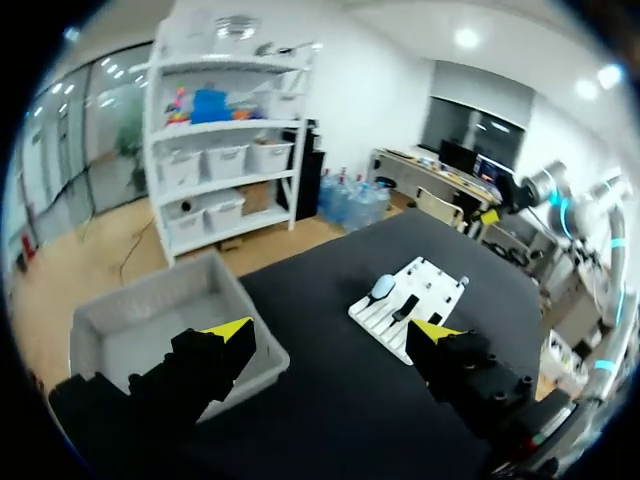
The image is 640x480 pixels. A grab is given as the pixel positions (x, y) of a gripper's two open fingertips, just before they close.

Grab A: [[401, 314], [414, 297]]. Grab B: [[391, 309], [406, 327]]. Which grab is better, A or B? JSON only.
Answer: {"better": "B", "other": "slips"}

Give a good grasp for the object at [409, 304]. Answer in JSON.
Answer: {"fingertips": [[393, 309], [409, 322]]}

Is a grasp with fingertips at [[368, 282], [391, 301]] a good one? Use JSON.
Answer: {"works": true}

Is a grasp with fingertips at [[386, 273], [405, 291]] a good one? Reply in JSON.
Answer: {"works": false, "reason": "misses"}

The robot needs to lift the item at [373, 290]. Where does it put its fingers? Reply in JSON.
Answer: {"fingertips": [[373, 283], [389, 298]]}

